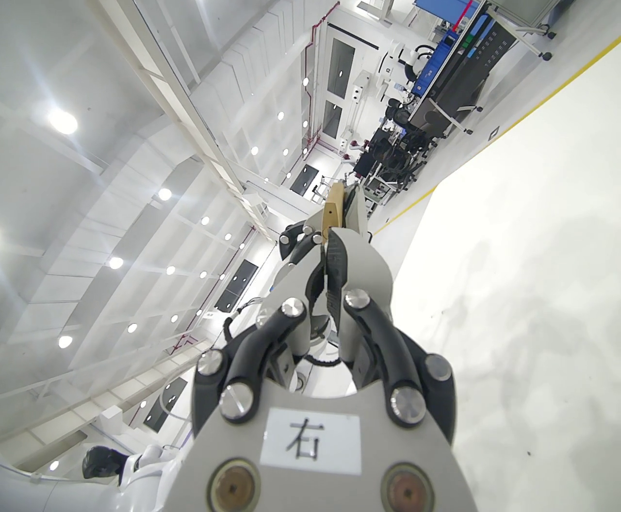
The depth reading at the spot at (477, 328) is 10 inches.
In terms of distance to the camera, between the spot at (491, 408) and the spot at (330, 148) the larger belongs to the spot at (330, 148).
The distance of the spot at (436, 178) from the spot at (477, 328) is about 134 inches.
